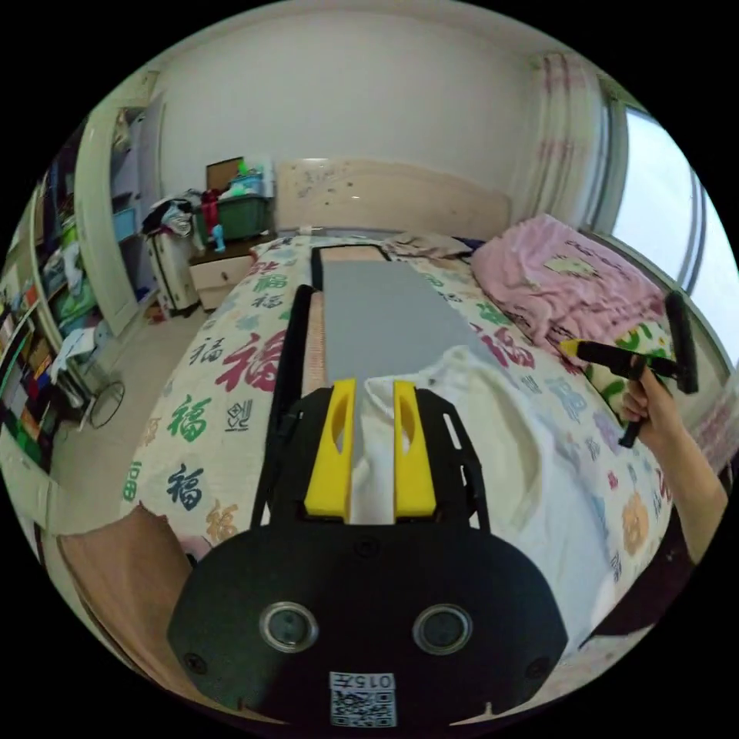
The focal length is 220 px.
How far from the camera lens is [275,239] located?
3.989 feet

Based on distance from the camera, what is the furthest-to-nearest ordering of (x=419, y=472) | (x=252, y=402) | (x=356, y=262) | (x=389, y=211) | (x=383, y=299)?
(x=389, y=211)
(x=356, y=262)
(x=383, y=299)
(x=252, y=402)
(x=419, y=472)

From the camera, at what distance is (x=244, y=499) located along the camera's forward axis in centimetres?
25.2

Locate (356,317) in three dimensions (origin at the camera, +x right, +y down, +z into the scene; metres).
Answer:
(-0.044, -0.169, 0.604)

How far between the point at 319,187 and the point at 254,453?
5.706ft

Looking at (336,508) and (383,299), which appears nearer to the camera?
(336,508)

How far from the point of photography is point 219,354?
1.565 feet

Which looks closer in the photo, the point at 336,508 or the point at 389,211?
the point at 336,508

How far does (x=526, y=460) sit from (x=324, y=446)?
0.41m

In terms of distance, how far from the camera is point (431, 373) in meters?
0.44

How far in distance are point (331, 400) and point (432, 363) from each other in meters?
0.42

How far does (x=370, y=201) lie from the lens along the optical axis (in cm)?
130.7

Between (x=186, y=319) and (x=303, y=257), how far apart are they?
120.3 centimetres

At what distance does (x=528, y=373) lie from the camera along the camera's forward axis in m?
0.51

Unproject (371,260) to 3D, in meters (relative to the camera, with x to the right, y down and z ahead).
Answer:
(0.000, -0.588, 1.004)

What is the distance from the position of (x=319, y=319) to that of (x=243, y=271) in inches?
38.15

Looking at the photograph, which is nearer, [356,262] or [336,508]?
[336,508]

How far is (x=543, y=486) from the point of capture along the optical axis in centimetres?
28.7

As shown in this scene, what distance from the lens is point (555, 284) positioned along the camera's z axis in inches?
23.65

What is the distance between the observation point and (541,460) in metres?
0.32

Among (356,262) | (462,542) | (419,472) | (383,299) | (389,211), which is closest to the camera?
(462,542)

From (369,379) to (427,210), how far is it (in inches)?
67.35

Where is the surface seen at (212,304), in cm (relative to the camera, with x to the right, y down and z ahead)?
(-112.9, -50.9, 123.1)
